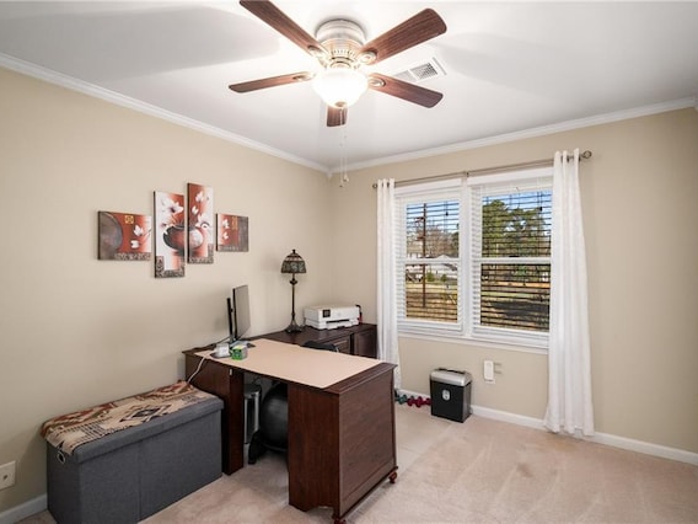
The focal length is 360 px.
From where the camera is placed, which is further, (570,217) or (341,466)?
(570,217)

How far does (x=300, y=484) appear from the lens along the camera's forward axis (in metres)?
2.03

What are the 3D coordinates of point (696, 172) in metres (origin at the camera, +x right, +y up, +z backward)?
(2.43, 0.62, -2.46)

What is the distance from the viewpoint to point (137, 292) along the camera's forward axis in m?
2.60

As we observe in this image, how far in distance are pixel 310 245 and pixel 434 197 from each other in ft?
4.80

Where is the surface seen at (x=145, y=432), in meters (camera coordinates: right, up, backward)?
(-1.12, -0.94, -2.04)

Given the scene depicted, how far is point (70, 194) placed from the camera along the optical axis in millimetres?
2314

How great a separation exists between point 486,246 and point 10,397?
3.56 meters

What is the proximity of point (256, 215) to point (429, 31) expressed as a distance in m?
2.47

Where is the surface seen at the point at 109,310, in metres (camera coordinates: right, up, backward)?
(-1.59, -0.32, -2.46)

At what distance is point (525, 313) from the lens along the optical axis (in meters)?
3.19

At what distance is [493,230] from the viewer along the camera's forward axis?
336 centimetres

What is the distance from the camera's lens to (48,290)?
2214mm

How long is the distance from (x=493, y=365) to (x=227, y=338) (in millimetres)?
2390

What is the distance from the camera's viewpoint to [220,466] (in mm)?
2439

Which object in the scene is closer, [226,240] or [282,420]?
[282,420]

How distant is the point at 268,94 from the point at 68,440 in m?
2.31

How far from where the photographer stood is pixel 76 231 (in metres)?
2.34

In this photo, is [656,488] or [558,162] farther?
[558,162]

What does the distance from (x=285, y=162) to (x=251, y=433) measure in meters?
2.57

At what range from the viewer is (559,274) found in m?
2.88
